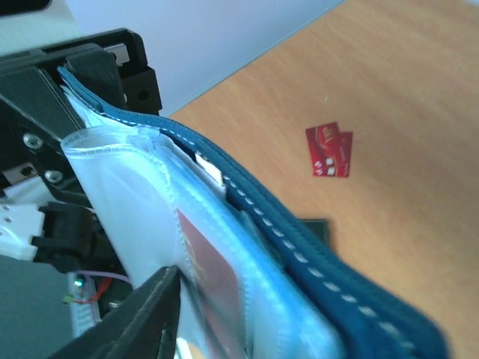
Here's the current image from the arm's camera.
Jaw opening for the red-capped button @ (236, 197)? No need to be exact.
I don't see a red-capped button.

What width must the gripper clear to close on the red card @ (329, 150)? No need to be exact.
It measures about 65 mm.

